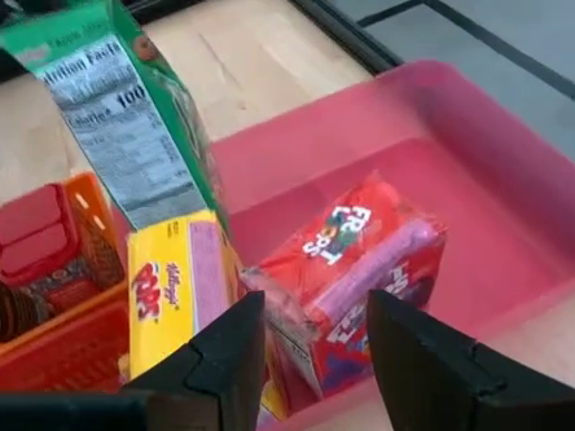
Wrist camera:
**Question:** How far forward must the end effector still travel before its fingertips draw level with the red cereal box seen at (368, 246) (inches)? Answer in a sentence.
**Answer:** To be level with the red cereal box seen at (368, 246), the gripper must still advance 1.9 inches.

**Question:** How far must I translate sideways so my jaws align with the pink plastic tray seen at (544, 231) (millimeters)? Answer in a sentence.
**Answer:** To line the gripper up with the pink plastic tray seen at (544, 231), it needs to move 163 millimeters right.

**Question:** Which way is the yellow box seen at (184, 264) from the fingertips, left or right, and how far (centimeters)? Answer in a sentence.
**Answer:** The left-right offset of the yellow box seen at (184, 264) with respect to the end effector is 4.5 centimeters left.

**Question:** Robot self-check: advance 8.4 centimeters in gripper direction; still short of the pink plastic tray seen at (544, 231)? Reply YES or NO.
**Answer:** YES

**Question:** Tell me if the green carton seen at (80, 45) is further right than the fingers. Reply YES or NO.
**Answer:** NO

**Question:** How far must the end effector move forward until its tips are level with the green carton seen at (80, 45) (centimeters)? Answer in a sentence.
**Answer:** Looking down the gripper's axis, the fingertips are behind the green carton seen at (80, 45) by 6.7 centimeters.

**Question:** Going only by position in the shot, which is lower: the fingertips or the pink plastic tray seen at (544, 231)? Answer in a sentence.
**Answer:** In the shot, the fingertips appear lower than the pink plastic tray seen at (544, 231).

